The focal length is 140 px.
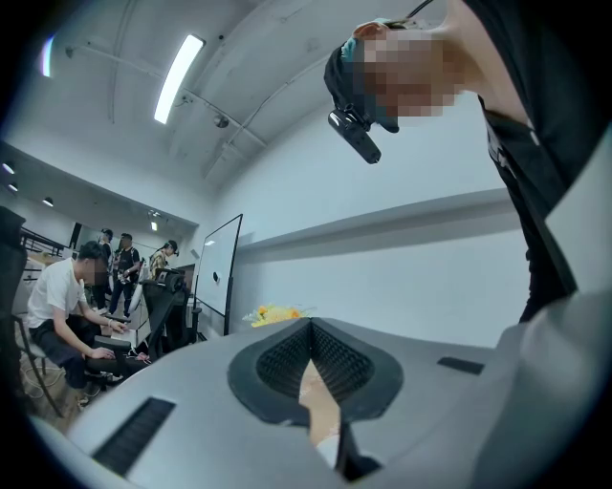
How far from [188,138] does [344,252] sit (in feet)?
9.71

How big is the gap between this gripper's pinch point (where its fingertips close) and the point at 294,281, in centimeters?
98.4

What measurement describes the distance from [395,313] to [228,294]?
1133 millimetres

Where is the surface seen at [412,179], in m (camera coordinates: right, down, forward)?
(0.517, -0.326, 0.575)

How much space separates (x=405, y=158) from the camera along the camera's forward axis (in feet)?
2.01

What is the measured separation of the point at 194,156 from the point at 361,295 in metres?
3.35

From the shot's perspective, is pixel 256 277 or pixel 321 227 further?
pixel 256 277

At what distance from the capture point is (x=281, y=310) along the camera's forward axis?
13.49 inches

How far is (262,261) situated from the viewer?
1360 mm

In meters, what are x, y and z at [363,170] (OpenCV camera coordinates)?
(0.334, -0.442, 0.758)

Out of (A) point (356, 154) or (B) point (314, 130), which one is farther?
(B) point (314, 130)

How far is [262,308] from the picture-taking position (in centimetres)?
41.0

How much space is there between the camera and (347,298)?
0.79m

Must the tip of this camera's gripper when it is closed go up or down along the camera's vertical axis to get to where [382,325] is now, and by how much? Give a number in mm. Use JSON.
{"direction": "down", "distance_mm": 357}

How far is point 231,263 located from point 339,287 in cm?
86.1

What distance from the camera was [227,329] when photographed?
3.084ft

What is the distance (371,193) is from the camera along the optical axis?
696 millimetres

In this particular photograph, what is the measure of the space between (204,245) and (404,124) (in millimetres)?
2556

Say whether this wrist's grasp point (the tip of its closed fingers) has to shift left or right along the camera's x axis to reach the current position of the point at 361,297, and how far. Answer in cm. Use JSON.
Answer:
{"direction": "right", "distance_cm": 29.4}

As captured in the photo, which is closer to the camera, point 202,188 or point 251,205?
point 251,205

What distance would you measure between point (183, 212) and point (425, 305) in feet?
11.12

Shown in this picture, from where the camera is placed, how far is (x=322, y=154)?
3.326ft

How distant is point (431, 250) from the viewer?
572 millimetres

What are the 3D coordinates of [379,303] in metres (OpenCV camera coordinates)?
(0.376, 0.302, 0.676)

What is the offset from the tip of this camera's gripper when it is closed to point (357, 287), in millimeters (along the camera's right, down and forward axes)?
(275, 181, 660)

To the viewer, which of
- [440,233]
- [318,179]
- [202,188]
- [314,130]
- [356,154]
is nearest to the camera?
[440,233]

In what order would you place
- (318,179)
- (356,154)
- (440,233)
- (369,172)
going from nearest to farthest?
(440,233)
(369,172)
(356,154)
(318,179)
